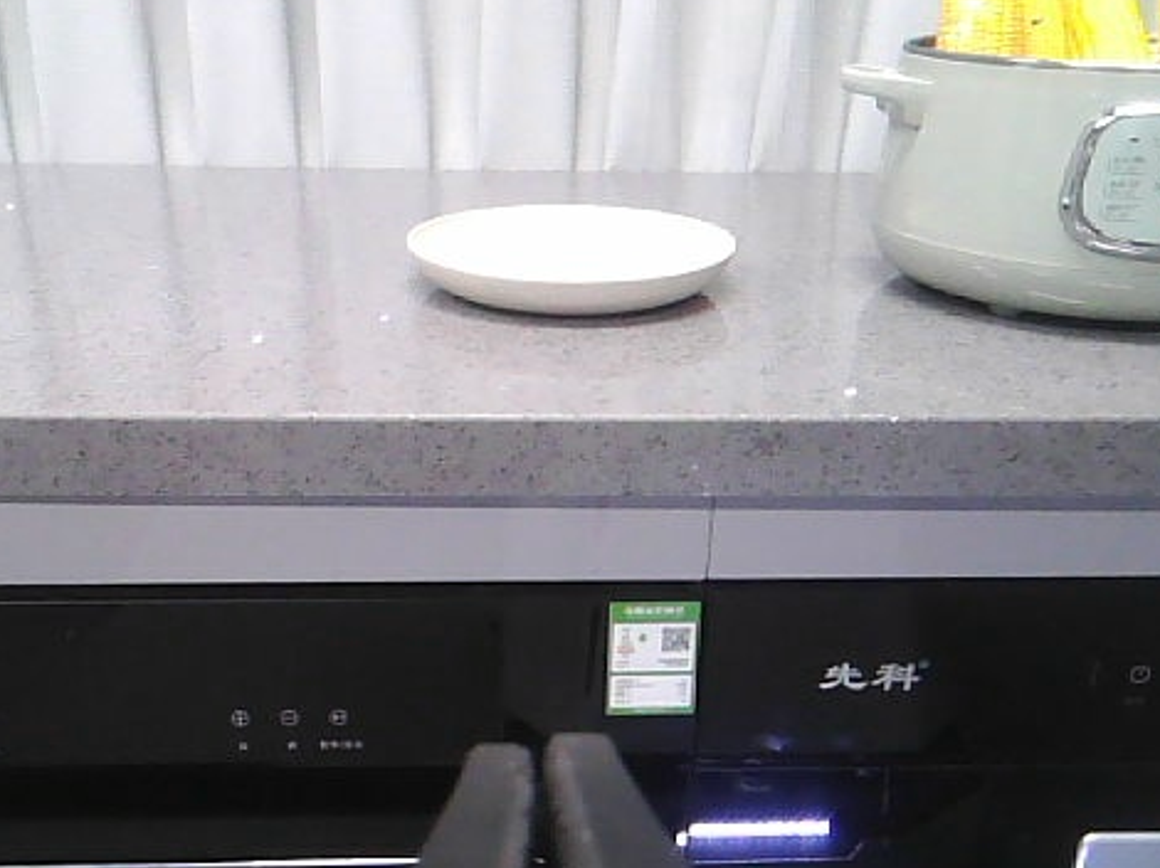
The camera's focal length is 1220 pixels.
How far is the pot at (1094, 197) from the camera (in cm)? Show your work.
Physical span ≈ 12.3 cm
Opposite edges: (1092, 316), (1097, 65)
Span in the image = sqrt((1097 - 1092)^2 + (316 - 65)^2) = 251 px
Depth = focal length * physical span / span in the image = 1220 * 12.3 / 251 = 59.8 cm
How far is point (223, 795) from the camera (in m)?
0.632
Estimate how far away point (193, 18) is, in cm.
105.4
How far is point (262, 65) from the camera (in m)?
1.073
